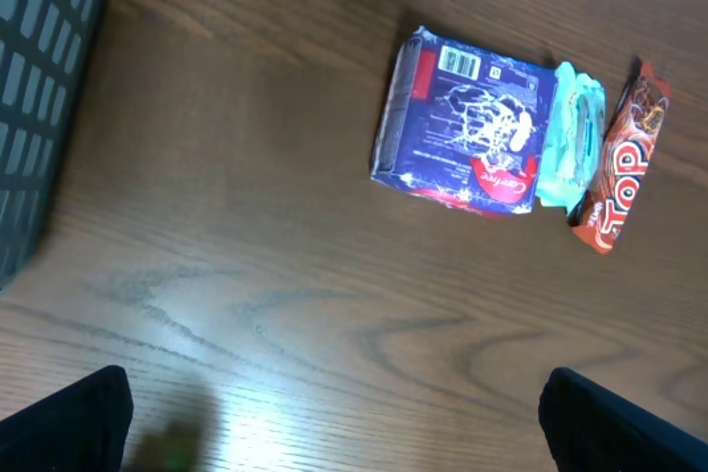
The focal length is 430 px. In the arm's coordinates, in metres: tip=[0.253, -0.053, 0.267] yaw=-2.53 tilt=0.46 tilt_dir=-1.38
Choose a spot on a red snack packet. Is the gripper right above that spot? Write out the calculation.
Red snack packet: at (601, 212)
Where the gripper would land: (267, 266)
Gap right in the image ~ 0.303 m
Gap up in the image ~ 0.051 m
Image right, in the arm's axes = (cos(yaw), sin(yaw)) = (cos(-2.53), sin(-2.53)) = (-0.819, -0.574)
Image up, in the arm's axes = (-sin(yaw), cos(yaw)) = (0.574, -0.819)
Move = gap right * image right + gap up * image up = 0.303 * (-0.819, -0.574) + 0.051 * (0.574, -0.819) = (-0.219, -0.216) m
New position = tip + move = (0.253, -0.053) + (-0.219, -0.216) = (0.034, -0.269) m
Distance to move = sqrt((-0.219)**2 + (-0.216)**2) = 0.308 m
Lined up (within 0.02 m)? 0.308 >= 0.02, so no
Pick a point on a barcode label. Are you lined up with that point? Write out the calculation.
Barcode label: at (459, 61)
Where the gripper would land: (267, 266)
Gap right in the image ~ 0.141 m
Gap up in the image ~ 0.163 m
Image right, in the arm's axes = (cos(yaw), sin(yaw)) = (cos(-2.53), sin(-2.53)) = (-0.819, -0.574)
Image up, in the arm's axes = (-sin(yaw), cos(yaw)) = (0.574, -0.819)
Move = gap right * image right + gap up * image up = 0.141 * (-0.819, -0.574) + 0.163 * (0.574, -0.819) = (-0.022, -0.214) m
New position = tip + move = (0.253, -0.053) + (-0.022, -0.214) = (0.231, -0.267) m
Distance to move = sqrt((-0.022)**2 + (-0.214)**2) = 0.215 m
Lined up (within 0.02 m)? 0.215 >= 0.02, so no
